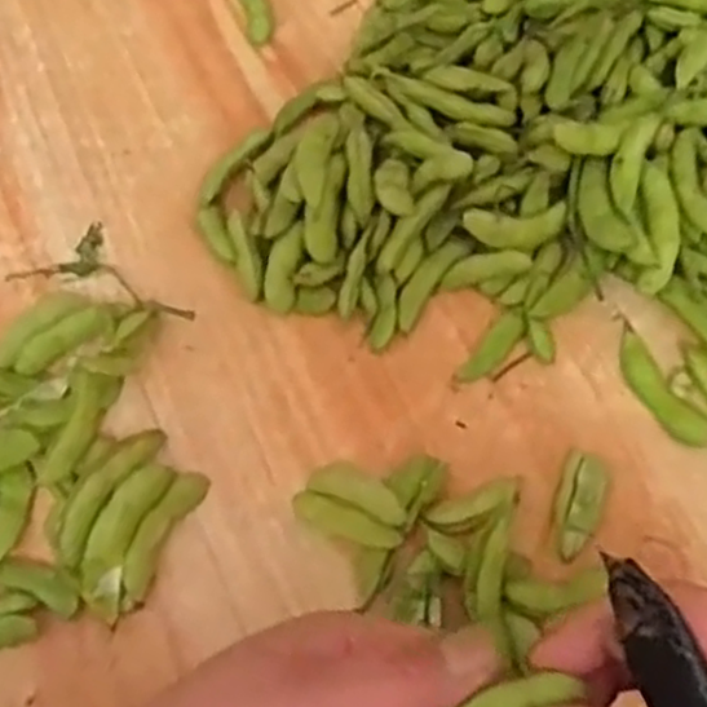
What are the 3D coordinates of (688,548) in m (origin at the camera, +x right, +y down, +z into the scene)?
(0.126, 0.072, 0.363)

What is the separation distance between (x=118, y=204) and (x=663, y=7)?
268 mm

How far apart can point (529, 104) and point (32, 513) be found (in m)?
0.266

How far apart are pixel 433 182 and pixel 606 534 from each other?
154mm

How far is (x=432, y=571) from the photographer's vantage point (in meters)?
0.355

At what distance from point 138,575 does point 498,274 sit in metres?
0.185

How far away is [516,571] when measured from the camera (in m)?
0.358

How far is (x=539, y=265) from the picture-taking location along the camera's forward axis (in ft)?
1.322

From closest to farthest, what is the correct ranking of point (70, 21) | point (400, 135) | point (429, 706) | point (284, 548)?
point (429, 706) → point (284, 548) → point (400, 135) → point (70, 21)

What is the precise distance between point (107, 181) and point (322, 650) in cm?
26.2

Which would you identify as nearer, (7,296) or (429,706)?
(429,706)

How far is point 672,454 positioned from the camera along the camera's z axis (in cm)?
37.5

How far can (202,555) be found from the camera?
37.3 cm

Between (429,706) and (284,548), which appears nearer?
(429,706)

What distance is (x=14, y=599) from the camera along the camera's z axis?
14.36 inches

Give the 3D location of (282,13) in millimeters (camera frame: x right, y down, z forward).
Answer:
(-36, -174, 469)

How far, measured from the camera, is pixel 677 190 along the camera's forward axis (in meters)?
0.380

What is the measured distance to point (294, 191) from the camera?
39.5 cm

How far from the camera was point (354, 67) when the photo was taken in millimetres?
432

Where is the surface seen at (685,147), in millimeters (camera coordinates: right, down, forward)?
(139, -86, 386)

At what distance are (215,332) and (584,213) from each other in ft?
0.541

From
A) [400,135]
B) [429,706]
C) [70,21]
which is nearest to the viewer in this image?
[429,706]

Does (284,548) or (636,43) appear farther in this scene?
(636,43)
